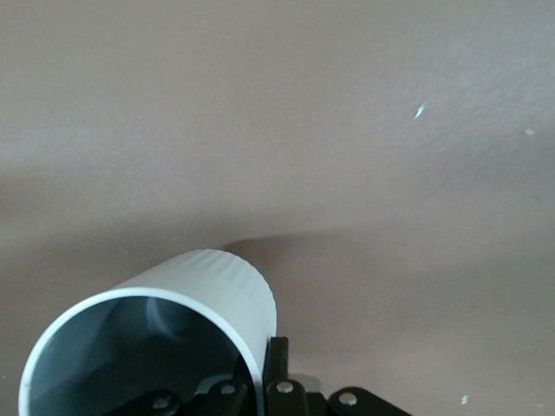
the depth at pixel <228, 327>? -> 0.126 metres
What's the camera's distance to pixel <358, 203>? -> 0.235 metres
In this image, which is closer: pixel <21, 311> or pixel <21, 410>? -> pixel <21, 410>
